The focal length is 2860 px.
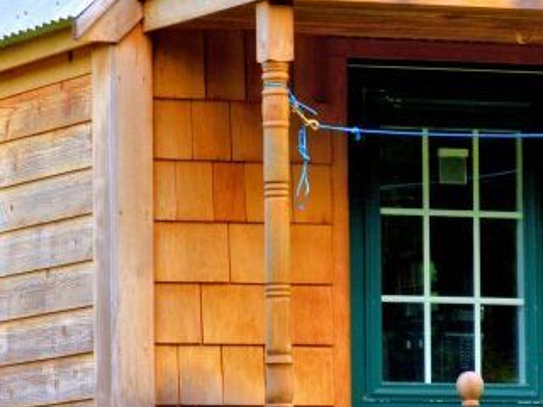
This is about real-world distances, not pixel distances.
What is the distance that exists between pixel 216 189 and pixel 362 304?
932 millimetres

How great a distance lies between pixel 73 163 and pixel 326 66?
1.32 metres

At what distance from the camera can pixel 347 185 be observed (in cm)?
1337

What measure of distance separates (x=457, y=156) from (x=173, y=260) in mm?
1686

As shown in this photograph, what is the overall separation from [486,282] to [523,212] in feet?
1.28

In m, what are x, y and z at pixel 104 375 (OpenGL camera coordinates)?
(-0.73, -0.76, -12.56)

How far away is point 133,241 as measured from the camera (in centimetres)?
1256

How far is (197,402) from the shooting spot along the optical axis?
1276 cm

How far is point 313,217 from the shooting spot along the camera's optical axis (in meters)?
13.2

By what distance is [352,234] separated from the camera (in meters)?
13.3

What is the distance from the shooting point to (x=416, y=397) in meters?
13.4

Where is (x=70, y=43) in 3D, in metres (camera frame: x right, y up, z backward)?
(-0.88, 0.71, -12.59)

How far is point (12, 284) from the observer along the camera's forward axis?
13349 mm

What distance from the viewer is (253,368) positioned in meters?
13.0

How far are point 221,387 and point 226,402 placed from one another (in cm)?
7

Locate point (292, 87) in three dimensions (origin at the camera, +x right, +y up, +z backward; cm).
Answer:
(10, 54, -1327)

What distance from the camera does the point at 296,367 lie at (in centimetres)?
1307

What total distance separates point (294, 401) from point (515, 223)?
5.54 ft
